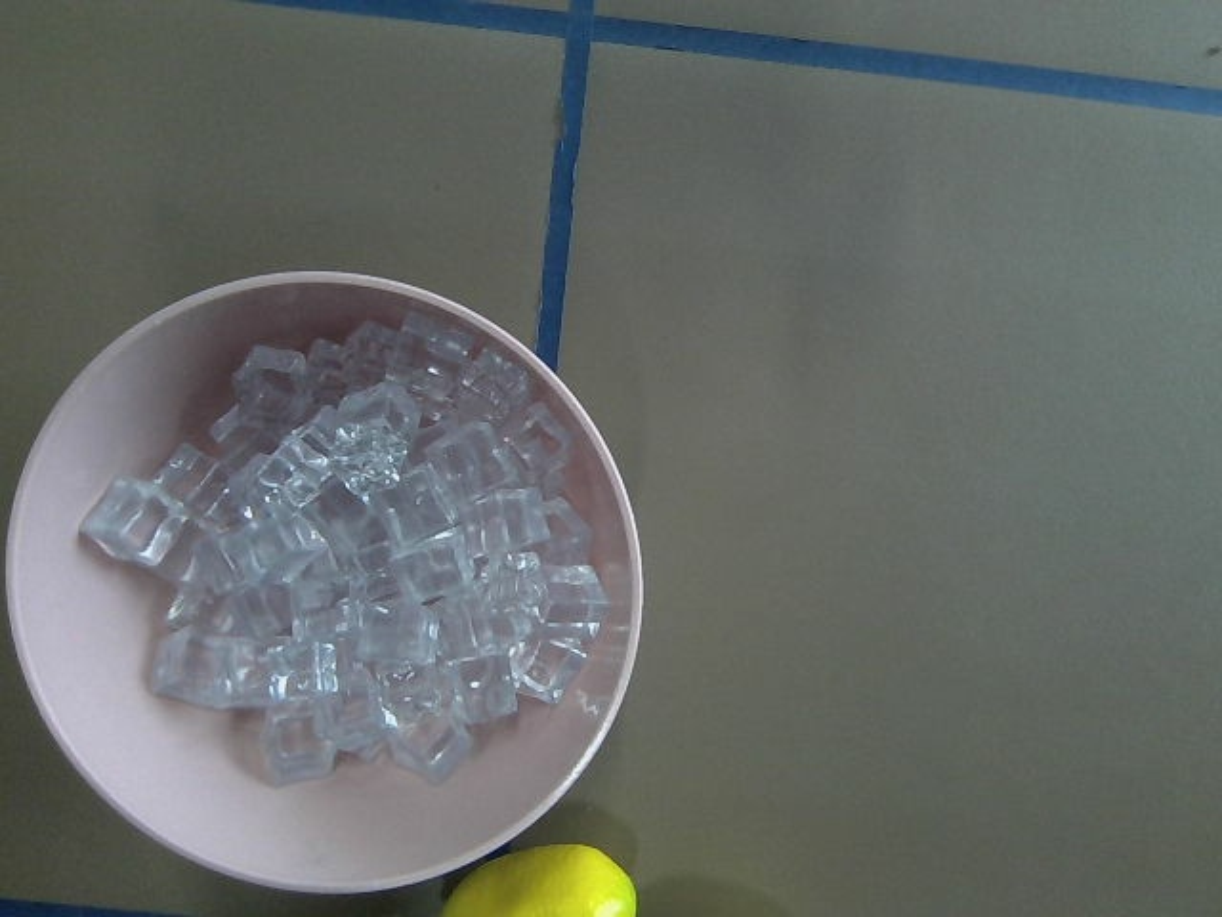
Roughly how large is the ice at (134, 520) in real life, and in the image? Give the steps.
True span ≈ 2.9 cm
Endpoints: (101, 497), (171, 547)
Span in the image = √((171 - 101)² + (547 - 497)²) = 86 px
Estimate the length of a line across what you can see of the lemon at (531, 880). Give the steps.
True span ≈ 7.0 cm
Endpoints: (463, 880), (631, 880)
Span in the image = 631 - 463 = 168 px
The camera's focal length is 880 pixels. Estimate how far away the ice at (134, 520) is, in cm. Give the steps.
Distance = focal length × true span / span in the image = 880 × 2.9 / 86 = 29.7 cm
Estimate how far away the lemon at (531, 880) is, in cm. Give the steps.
Distance = focal length × true span / span in the image = 880 × 7.0 / 168 = 36.7 cm
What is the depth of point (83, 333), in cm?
36.5
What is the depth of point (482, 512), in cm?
31.8
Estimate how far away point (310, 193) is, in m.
0.361
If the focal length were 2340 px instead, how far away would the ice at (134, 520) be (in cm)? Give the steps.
Distance = focal length × true span / span in the image = 2340 × 2.9 / 86 = 78.9 cm
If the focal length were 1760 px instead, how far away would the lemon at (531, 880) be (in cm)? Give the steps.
Distance = focal length × true span / span in the image = 1760 × 7.0 / 168 = 73.3 cm
